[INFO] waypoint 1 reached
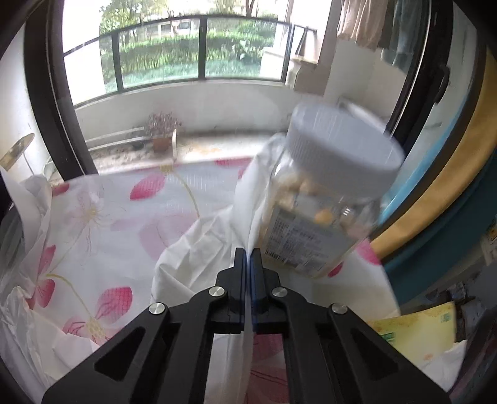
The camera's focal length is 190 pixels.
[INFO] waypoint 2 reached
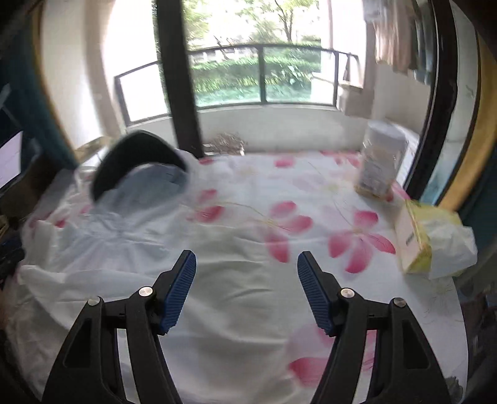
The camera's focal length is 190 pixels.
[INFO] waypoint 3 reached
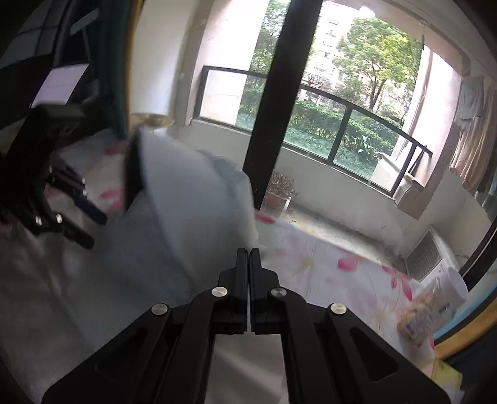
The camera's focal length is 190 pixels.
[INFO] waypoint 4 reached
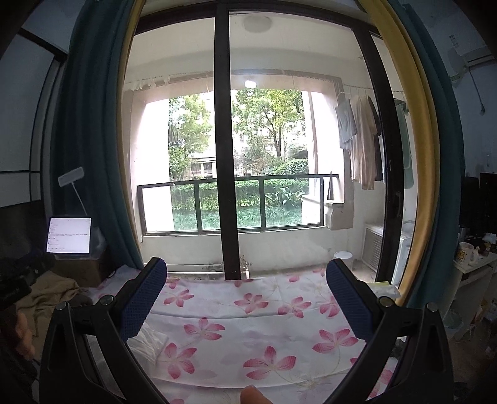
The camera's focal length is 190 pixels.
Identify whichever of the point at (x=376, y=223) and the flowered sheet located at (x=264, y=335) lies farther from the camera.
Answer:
Between the point at (x=376, y=223) and the flowered sheet located at (x=264, y=335), the more distant from the lens is the point at (x=376, y=223).
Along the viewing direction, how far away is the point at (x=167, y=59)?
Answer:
The camera's distance to the point at (x=167, y=59) comes out to 1.56 metres.
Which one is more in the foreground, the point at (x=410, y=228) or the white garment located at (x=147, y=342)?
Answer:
Of the white garment located at (x=147, y=342) and the point at (x=410, y=228), the one nearer the lens is the white garment located at (x=147, y=342).
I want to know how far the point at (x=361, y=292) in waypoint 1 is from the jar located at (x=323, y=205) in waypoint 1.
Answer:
The distance from the point at (x=361, y=292) in waypoint 1 to the jar located at (x=323, y=205) in waypoint 1 is 0.11 metres.
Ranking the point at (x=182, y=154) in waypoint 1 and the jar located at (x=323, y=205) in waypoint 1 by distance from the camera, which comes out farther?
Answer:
Of the pair the point at (x=182, y=154) in waypoint 1 and the jar located at (x=323, y=205) in waypoint 1, the one farther out is the point at (x=182, y=154) in waypoint 1.
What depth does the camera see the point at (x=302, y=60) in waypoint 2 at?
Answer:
The estimated depth of the point at (x=302, y=60) in waypoint 2 from the camera is 1.35 metres.
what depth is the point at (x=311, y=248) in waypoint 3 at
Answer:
Along the camera's viewing axis, the point at (x=311, y=248) in waypoint 3 is 0.29 metres out.
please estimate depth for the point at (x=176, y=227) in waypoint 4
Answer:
The point at (x=176, y=227) in waypoint 4 lies at roughly 2.20 metres from the camera.
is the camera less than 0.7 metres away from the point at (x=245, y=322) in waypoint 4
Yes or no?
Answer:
Yes
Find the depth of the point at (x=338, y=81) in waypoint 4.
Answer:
Relative to the camera, the point at (x=338, y=81) in waypoint 4 sits at a depth of 1.65 metres.
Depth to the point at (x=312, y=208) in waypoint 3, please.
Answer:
The depth at the point at (x=312, y=208) in waypoint 3 is 1.77 metres.
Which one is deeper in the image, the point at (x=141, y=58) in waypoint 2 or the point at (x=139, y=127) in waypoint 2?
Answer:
When the point at (x=139, y=127) in waypoint 2 and the point at (x=141, y=58) in waypoint 2 are compared by camera distance, the farther is the point at (x=139, y=127) in waypoint 2.
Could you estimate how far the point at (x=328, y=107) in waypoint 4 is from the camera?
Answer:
Relative to the camera, the point at (x=328, y=107) in waypoint 4 sits at a depth of 1.90 metres.
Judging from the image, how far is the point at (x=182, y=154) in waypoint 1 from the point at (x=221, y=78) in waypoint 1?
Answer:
The point at (x=182, y=154) in waypoint 1 and the point at (x=221, y=78) in waypoint 1 sit about 0.75 metres from each other.
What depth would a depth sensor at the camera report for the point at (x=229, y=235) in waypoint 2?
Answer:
From where the picture was taken, the point at (x=229, y=235) in waypoint 2 is about 0.22 metres away.
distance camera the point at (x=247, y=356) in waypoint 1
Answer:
From the look of it, the point at (x=247, y=356) in waypoint 1 is 0.10 metres from the camera.
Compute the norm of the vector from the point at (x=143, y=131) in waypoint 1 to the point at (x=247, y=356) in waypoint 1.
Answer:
The point at (x=247, y=356) in waypoint 1 lies at a distance from the point at (x=143, y=131) in waypoint 1 of about 1.71 metres.
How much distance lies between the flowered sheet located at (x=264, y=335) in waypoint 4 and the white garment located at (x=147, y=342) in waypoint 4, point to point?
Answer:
A string stretched from the flowered sheet located at (x=264, y=335) in waypoint 4 to the white garment located at (x=147, y=342) in waypoint 4 would measure 0.29 metres.
